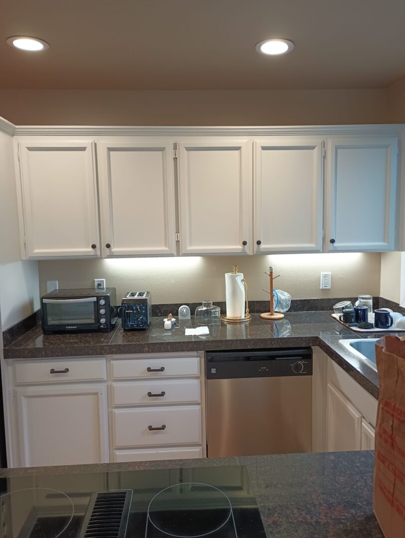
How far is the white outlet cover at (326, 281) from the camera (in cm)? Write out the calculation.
Opposite edges: (325, 272), (325, 289)
True size ≈ 12.6 cm
Size in pixels = 289 - 272 = 17 px
Focal length ≈ 390 px
Distance from the camera = focal length · true size / size in pixels = 390 · 12.6 / 17 = 289.1 cm
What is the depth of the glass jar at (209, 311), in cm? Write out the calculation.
Opposite edges: (194, 313), (220, 313)
True size ≈ 17.4 cm
Size in pixels = 220 - 194 = 26 px
Distance from the camera = focal length · true size / size in pixels = 390 · 17.4 / 26 = 261.0 cm
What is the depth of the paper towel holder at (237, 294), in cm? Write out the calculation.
Opposite edges: (236, 266), (236, 322)
True size ≈ 37.9 cm
Size in pixels = 322 - 266 = 56 px
Distance from the camera = focal length · true size / size in pixels = 390 · 37.9 / 56 = 263.9 cm
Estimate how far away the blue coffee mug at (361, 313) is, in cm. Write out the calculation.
Opposite edges: (360, 305), (360, 323)
True size ≈ 11.2 cm
Size in pixels = 323 - 305 = 18 px
Distance from the camera = focal length · true size / size in pixels = 390 · 11.2 / 18 = 242.7 cm
